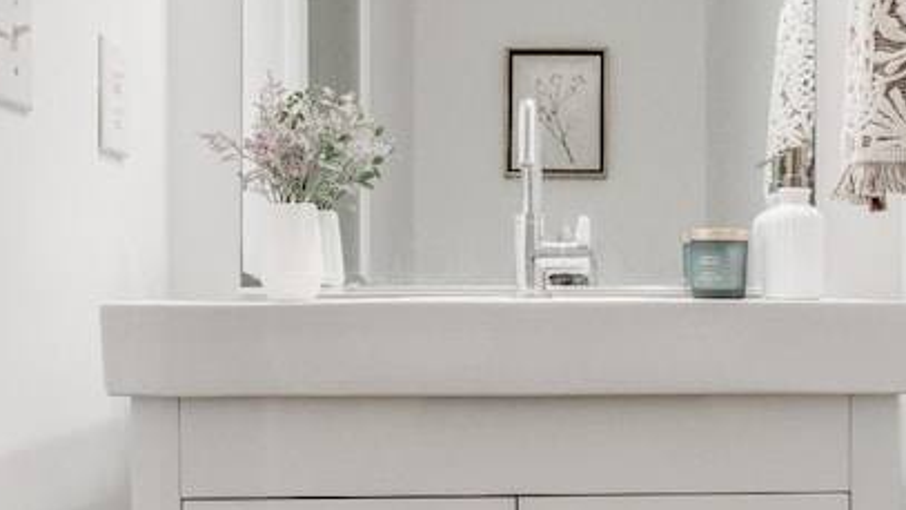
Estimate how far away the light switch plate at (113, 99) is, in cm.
151.0
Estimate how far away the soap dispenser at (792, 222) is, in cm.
164.0
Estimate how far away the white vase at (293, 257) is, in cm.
157.6
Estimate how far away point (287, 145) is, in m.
1.600
